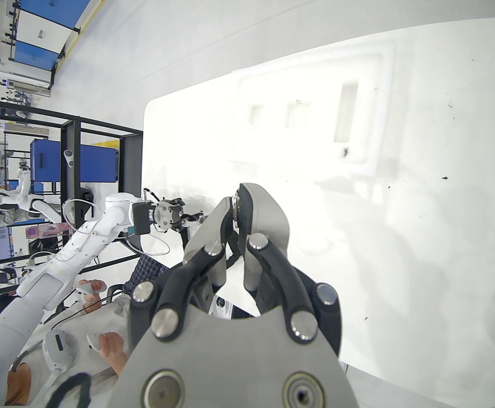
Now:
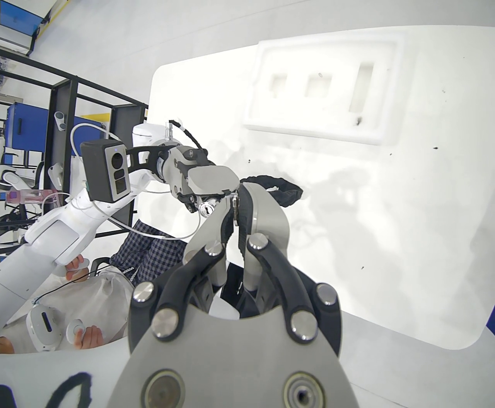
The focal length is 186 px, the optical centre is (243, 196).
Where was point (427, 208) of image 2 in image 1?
[438, 251]
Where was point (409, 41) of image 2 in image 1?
[401, 49]
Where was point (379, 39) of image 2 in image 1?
[361, 53]
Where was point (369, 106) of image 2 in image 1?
[356, 134]
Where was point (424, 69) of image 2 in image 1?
[422, 82]
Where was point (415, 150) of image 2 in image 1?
[419, 182]
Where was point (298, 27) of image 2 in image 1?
[292, 35]
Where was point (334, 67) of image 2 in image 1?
[313, 92]
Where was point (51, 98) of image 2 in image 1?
[62, 136]
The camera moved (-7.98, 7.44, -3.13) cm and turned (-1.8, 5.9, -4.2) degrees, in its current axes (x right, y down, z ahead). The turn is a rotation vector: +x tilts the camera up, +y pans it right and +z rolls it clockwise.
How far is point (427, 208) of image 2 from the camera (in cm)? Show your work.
In image 1: (438, 251)
Lens distortion: too large to triangulate
Depth by eye ≈ 31.8 cm
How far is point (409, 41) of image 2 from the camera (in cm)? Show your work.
In image 1: (401, 49)
Lens distortion: too large to triangulate
Depth by eye ≈ 31.5 cm
